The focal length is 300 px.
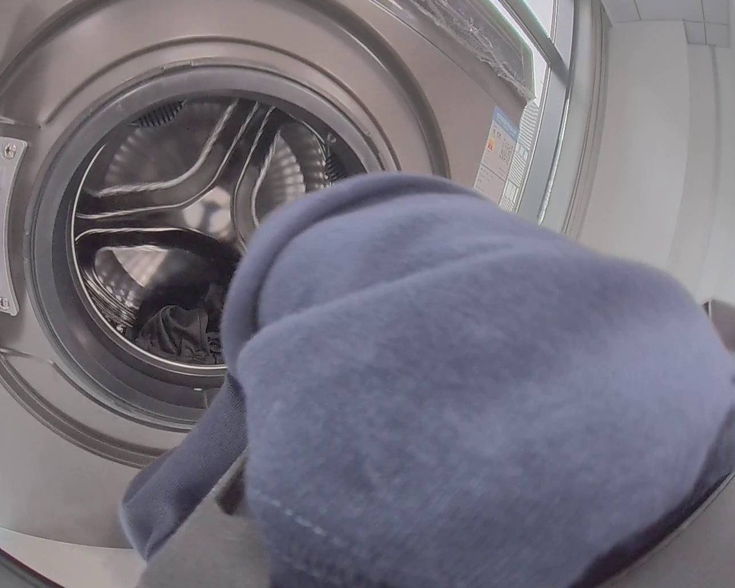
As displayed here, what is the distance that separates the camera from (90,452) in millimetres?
198

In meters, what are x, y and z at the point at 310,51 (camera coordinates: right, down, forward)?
(-0.038, -0.183, 0.176)

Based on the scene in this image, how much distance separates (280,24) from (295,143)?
1.073 ft

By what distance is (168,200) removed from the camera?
37.6 centimetres

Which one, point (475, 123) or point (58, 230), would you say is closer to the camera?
point (58, 230)

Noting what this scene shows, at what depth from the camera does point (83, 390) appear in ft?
0.59

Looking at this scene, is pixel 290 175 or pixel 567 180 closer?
pixel 290 175

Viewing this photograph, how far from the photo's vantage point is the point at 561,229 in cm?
173.2

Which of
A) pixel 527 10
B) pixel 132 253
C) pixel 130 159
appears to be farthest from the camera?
pixel 527 10

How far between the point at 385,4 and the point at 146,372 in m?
0.41

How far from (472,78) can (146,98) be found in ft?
1.00

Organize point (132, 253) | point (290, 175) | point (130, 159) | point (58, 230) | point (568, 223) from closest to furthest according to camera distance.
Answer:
point (58, 230) → point (130, 159) → point (132, 253) → point (290, 175) → point (568, 223)

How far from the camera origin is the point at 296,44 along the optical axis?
0.17 meters

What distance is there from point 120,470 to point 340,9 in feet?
1.58

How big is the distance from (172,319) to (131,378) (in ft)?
0.40

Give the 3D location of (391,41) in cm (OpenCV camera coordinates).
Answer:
(2.9, -21.1, 19.9)

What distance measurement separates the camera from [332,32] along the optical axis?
17.5 centimetres

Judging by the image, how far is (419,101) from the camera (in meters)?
0.24

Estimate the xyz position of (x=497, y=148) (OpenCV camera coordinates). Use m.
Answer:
(0.162, -0.168, 0.320)

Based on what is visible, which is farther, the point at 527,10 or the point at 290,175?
the point at 527,10

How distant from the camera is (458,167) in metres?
0.30

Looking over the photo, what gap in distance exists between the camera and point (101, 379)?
188mm

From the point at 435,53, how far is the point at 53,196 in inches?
13.33
